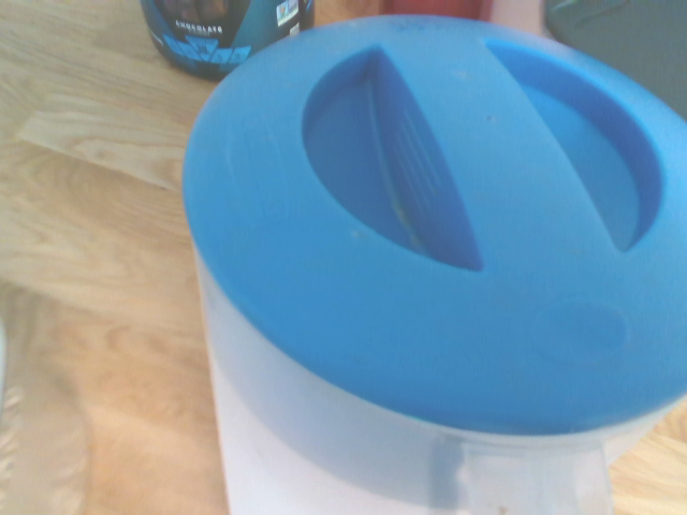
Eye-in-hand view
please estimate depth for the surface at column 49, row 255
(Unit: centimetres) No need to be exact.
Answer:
Estimated at 43 cm.
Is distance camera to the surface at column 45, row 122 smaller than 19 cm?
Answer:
No.
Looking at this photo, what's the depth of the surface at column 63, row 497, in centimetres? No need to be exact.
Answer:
That's 35 cm.
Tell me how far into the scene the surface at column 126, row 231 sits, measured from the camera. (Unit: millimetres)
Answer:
Maybe 436 mm.
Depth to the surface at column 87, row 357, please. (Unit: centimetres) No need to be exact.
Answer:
Somewhere near 39 cm.
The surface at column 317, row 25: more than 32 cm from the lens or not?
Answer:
Yes.
